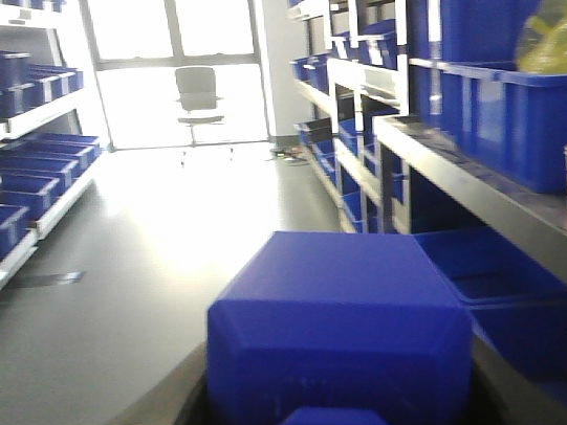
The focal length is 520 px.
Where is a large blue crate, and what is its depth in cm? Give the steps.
Pixel: (520, 117)
Opposite edges: (524, 184), (534, 74)
Apparent span = sqrt((534 - 524)**2 + (184 - 74)**2) = 110 px
True span ~ 17.1 cm
Depth = focal length * true span / apparent span = 520 * 17.1 / 110 = 80.8 cm
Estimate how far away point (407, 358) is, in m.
0.085
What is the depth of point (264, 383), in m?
0.086
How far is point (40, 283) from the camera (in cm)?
286.8
